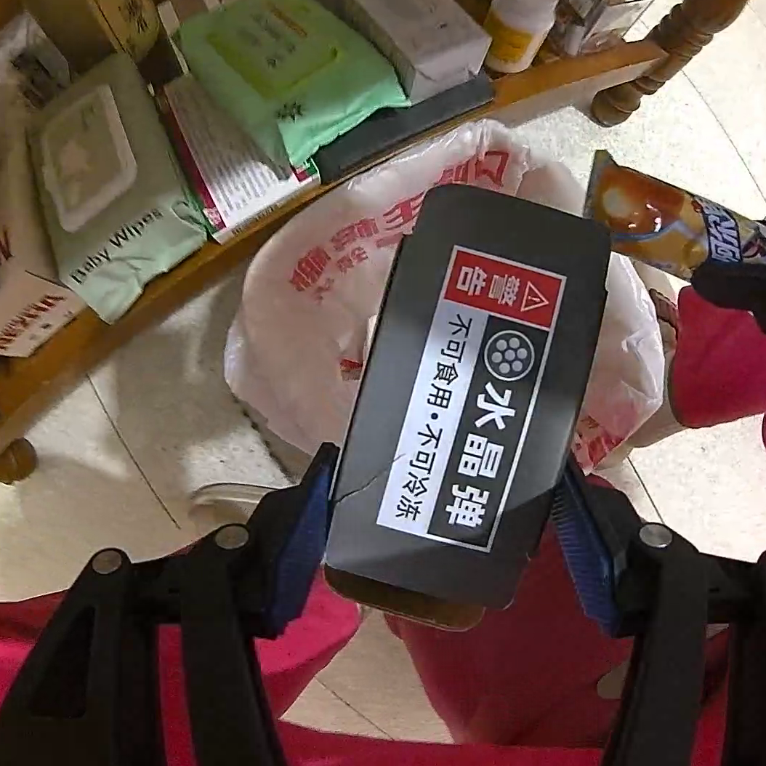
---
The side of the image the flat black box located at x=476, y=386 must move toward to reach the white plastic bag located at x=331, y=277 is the left.
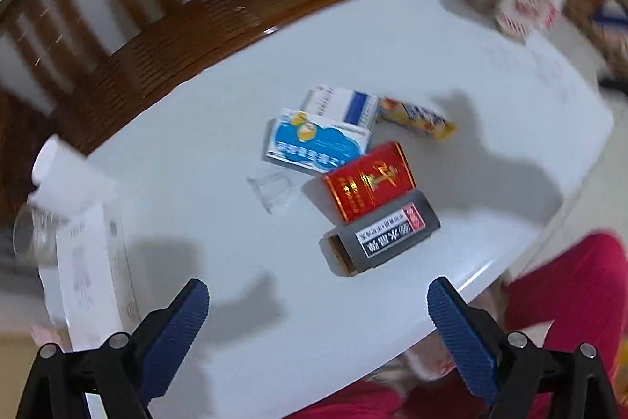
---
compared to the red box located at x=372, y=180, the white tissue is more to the left in this shot.
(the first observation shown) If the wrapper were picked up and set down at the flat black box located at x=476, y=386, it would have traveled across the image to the left.
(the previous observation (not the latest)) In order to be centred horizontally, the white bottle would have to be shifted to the left.
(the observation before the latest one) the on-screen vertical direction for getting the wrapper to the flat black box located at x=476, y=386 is down
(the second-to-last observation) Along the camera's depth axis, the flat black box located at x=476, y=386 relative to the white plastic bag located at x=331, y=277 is closer.
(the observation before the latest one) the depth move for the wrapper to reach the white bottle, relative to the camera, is farther
